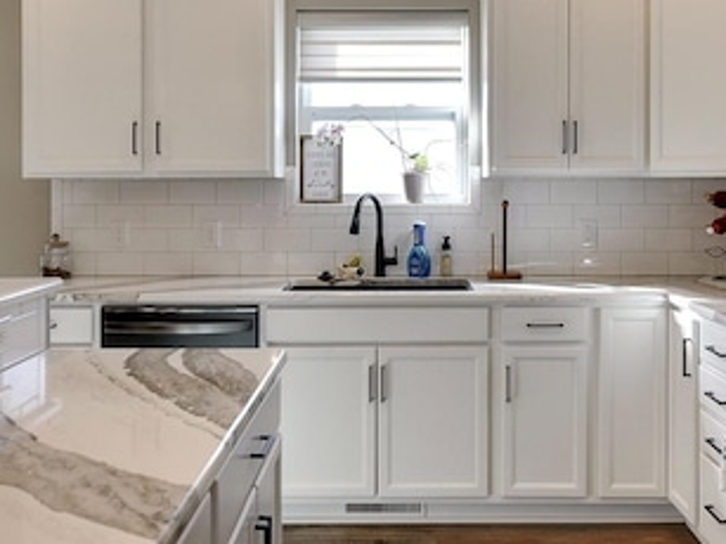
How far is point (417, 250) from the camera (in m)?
3.633
